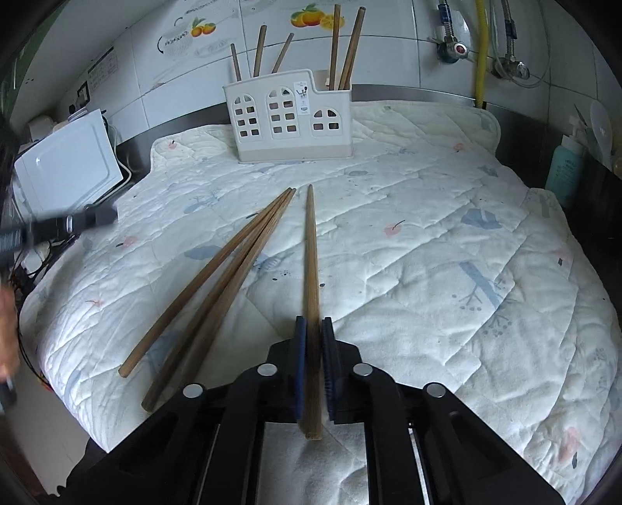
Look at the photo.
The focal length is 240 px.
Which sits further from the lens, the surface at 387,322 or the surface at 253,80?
surface at 253,80
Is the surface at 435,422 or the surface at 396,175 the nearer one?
surface at 435,422
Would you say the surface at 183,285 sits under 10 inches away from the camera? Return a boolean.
True
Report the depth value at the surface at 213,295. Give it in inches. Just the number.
6.1
